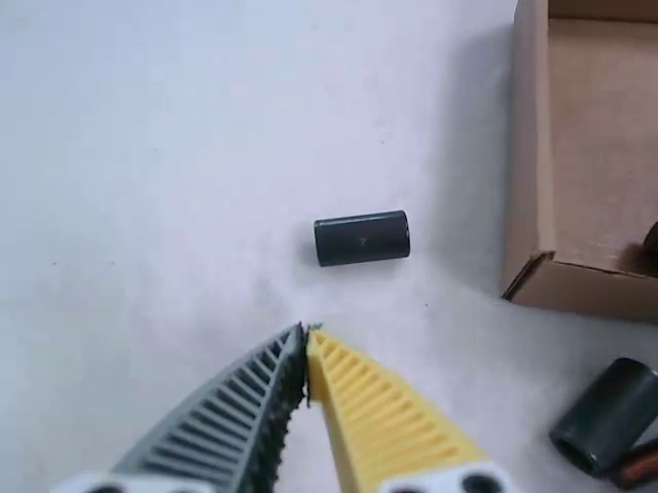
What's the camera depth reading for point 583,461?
149 mm.
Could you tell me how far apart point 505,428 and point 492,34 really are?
179 mm.
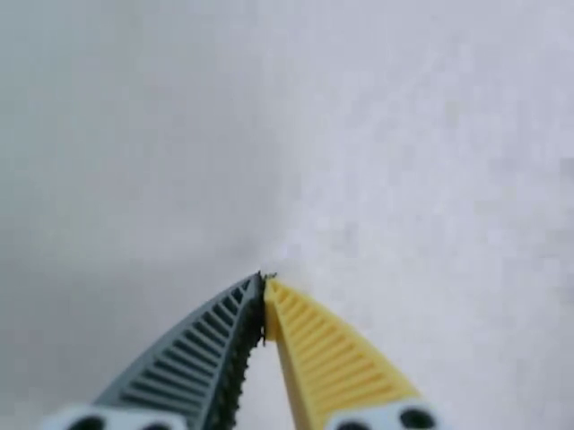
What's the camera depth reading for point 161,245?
145 mm.
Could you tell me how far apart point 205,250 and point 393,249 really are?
67 mm.
